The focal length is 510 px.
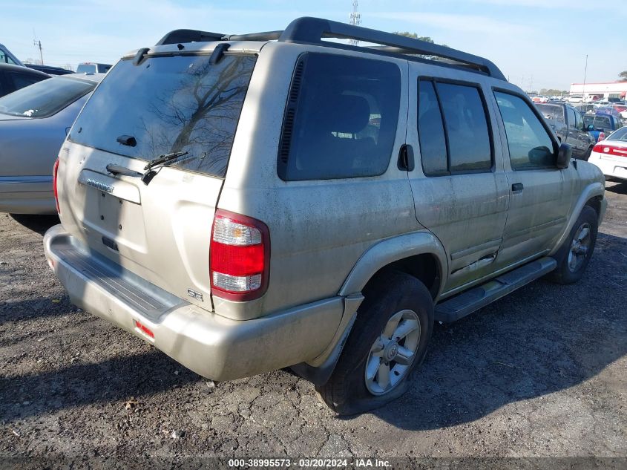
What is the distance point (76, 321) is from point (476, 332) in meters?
3.14

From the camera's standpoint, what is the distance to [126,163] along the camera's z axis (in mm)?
2717

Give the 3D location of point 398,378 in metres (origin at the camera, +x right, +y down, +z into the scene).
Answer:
(0.53, 0.89, 3.21)

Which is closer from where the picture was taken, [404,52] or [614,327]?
[404,52]

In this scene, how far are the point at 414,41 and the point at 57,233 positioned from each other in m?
2.65

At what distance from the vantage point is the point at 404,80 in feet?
9.91

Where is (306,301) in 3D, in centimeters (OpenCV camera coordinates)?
(-3, 32, 244)

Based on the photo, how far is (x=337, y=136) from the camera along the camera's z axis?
102 inches

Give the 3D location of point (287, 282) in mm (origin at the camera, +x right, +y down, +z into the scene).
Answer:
(-118, 215, 2326)

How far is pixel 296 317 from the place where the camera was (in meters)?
2.38

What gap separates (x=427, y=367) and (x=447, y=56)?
2223 millimetres

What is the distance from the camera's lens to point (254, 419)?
115 inches

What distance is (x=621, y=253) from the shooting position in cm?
671

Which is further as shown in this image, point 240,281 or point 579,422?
point 579,422

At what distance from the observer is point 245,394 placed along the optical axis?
3148mm

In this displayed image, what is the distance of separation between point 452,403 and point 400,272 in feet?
2.99

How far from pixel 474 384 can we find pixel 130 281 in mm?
2302

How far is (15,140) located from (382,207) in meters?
4.06

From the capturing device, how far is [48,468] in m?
2.46

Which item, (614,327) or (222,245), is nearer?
(222,245)

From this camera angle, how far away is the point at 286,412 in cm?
301

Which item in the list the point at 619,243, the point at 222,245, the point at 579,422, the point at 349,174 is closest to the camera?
the point at 222,245

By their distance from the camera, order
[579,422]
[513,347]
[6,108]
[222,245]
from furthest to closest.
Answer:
1. [6,108]
2. [513,347]
3. [579,422]
4. [222,245]
